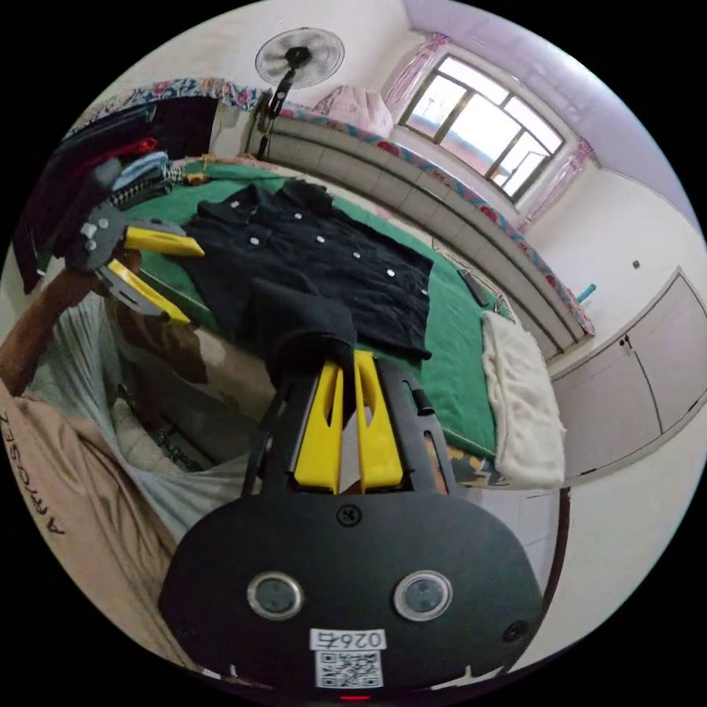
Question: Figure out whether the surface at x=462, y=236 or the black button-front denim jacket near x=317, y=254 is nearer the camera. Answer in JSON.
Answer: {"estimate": "black button-front denim jacket near x=317, y=254"}

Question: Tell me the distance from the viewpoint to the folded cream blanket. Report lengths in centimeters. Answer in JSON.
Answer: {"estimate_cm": 53.8}

